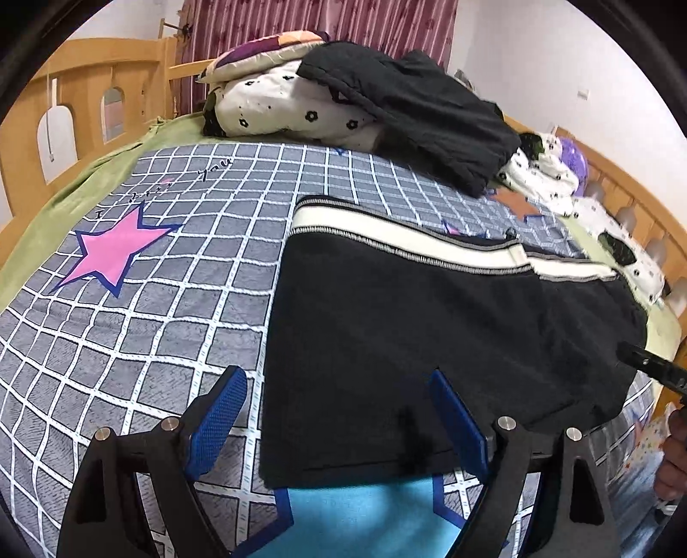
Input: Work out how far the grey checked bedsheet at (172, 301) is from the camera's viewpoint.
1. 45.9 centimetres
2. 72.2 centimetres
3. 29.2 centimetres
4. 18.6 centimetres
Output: 4. 18.6 centimetres
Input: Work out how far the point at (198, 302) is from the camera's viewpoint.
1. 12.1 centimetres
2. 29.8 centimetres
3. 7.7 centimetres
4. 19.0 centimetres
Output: 4. 19.0 centimetres
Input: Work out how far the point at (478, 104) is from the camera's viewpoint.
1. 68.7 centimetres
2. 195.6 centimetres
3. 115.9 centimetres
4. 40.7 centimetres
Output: 4. 40.7 centimetres
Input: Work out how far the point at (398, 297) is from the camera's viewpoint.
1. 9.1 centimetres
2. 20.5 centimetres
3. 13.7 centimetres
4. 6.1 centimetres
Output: 2. 20.5 centimetres
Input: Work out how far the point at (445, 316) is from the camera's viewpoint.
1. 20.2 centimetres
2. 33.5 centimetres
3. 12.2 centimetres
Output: 1. 20.2 centimetres
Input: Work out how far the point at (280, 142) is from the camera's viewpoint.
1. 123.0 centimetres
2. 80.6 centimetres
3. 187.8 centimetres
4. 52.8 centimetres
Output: 4. 52.8 centimetres
